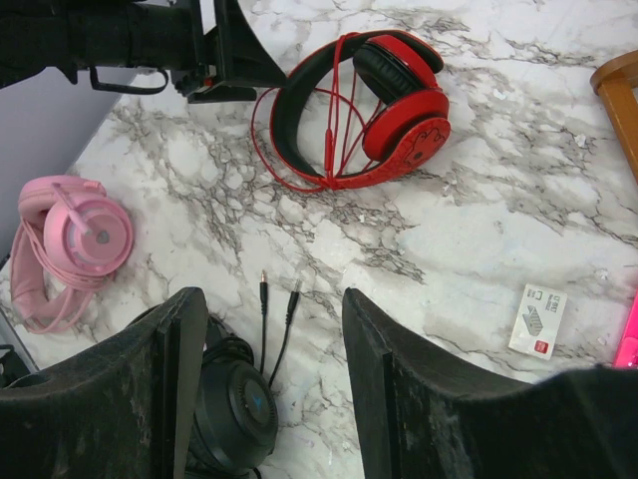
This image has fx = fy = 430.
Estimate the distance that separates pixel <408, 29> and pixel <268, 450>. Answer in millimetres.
Close to 465 millimetres.

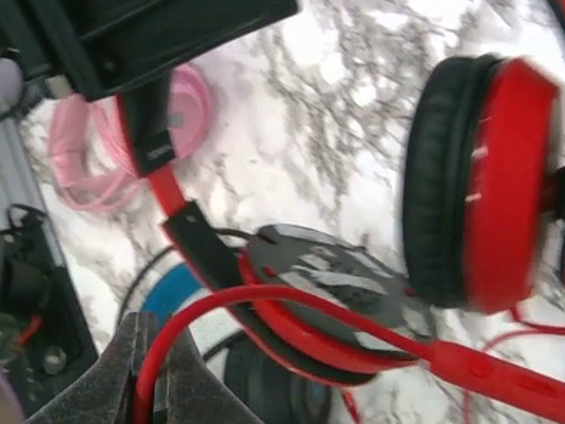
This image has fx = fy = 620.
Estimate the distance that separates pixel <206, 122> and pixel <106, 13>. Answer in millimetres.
Close to 402 millimetres.

